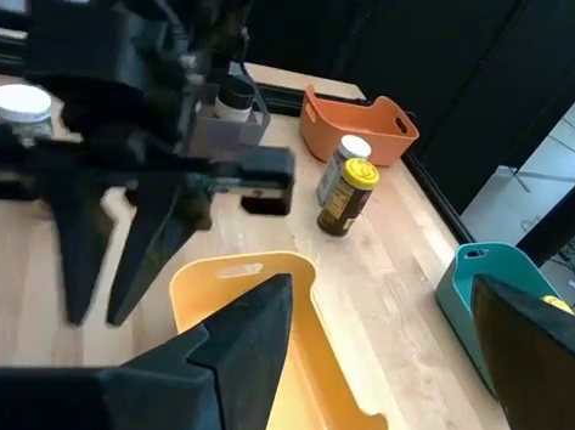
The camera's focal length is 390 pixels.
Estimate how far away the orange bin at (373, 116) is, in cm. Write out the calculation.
Real span ≈ 21.8 cm
Opposite edges: (301, 121), (417, 137)
Span in pixels = √((417 − 301)² + (137 − 121)²) = 117 px
Distance = focal length × real span / span in pixels = 390 × 21.8 / 117 = 72.7 cm
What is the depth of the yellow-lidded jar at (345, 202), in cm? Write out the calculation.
Real span ≈ 11.3 cm
Opposite edges: (331, 233), (366, 161)
Span in pixels = √((366 − 331)² + (233 − 161)²) = 80 px
Distance = focal length × real span / span in pixels = 390 × 11.3 / 80 = 55.1 cm
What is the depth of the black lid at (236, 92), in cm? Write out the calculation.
Real span ≈ 4.3 cm
Opposite edges: (220, 87), (252, 98)
Span in pixels = √((252 − 220)² + (98 − 87)²) = 34 px
Distance = focal length × real span / span in pixels = 390 × 4.3 / 34 = 49.3 cm
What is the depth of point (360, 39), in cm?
137.2
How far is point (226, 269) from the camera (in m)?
0.370
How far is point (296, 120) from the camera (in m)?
0.746
